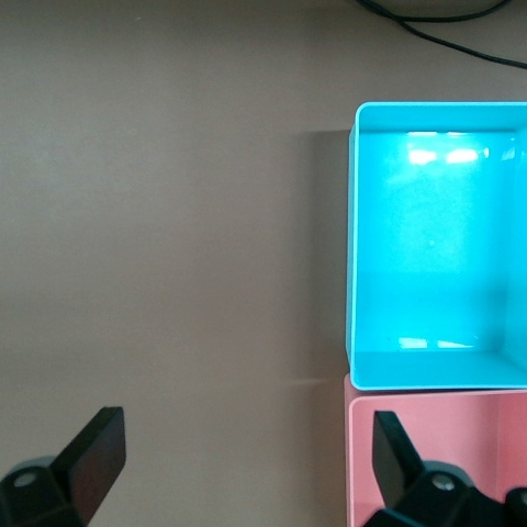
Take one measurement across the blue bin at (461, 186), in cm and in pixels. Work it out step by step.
Real span ≈ 31.6 cm
Edges: (459, 387), (465, 103)
Span in the image = √((465 - 459)² + (387 - 103)²) = 284 px
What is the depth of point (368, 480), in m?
0.61
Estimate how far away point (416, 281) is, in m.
0.57
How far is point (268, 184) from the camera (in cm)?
55.5
